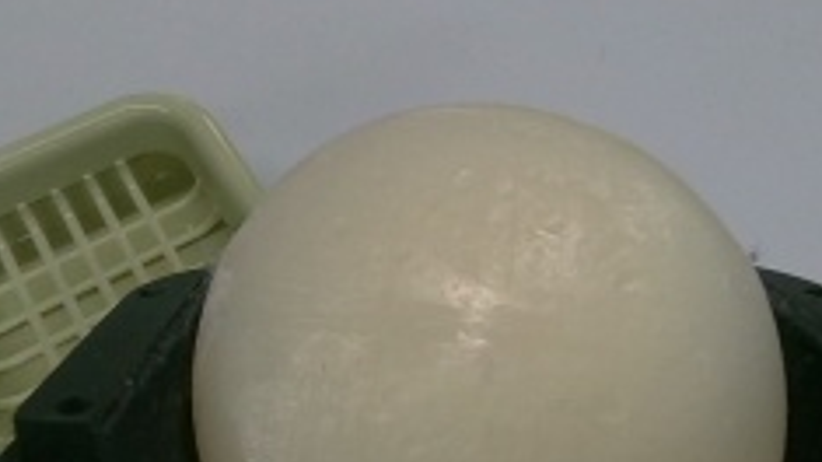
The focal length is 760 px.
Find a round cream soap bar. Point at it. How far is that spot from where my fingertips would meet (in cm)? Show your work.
Where the fingertips would meet: pixel (460, 323), depth ≈ 11.4 cm
Round cream soap bar: pixel (491, 390), depth ≈ 6.6 cm
Ahead = object depth − fingertip depth = 6.6 − 11.4 = -4.8 cm
Right of the fingertips ≈ -0.1 cm
Down from the fingertips ≈ 0.3 cm
Total distance = √(ahead² + right² + down²) = √((-4.8)² + (-0.1)² + 0.3²) = 4.8 cm
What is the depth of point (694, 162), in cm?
23.0
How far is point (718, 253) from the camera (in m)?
0.07
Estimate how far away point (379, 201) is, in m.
0.07
